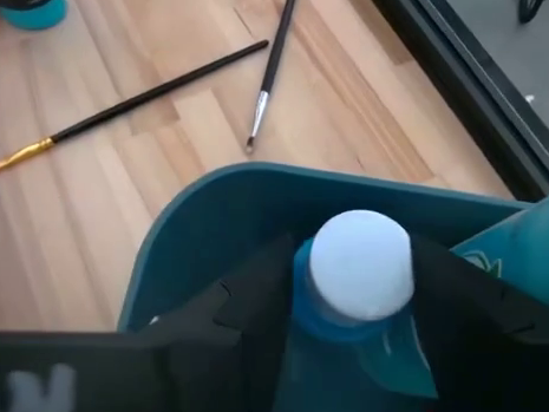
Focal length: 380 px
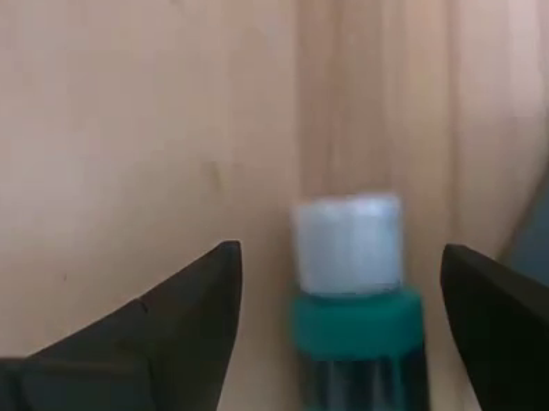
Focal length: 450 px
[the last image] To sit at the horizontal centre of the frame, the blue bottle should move left.
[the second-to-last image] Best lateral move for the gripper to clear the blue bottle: right.
